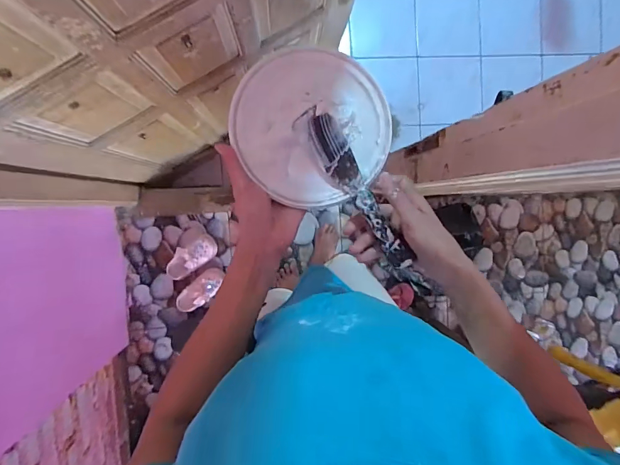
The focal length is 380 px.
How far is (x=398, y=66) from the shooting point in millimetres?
1569

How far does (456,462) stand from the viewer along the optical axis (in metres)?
0.213

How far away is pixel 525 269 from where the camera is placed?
1473mm

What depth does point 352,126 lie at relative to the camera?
43.3 cm

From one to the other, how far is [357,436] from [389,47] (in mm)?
1851

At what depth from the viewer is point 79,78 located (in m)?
0.614

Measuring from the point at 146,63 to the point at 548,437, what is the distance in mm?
764

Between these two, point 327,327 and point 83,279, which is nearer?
point 327,327

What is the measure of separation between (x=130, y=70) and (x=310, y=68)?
1.378ft

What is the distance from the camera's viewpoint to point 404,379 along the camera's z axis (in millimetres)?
269

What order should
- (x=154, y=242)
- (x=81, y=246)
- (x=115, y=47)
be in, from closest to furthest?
(x=115, y=47) → (x=81, y=246) → (x=154, y=242)

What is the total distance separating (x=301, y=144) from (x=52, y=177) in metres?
0.741

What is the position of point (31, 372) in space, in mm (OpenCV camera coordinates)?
(-633, 321, 904)

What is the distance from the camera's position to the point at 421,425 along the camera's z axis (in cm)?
23.7

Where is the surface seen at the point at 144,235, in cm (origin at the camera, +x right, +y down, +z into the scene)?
(-58.0, 1.0, 137.6)

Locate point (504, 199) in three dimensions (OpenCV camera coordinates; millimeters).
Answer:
(755, -127, 1435)

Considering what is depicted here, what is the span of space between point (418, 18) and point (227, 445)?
1896mm

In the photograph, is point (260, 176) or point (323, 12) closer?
point (260, 176)

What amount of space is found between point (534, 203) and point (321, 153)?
1.326 m

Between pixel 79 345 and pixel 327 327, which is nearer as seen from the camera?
pixel 327 327

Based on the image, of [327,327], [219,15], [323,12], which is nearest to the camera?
[327,327]

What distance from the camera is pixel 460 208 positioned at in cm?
107.1

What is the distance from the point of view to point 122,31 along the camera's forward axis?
1.874 feet
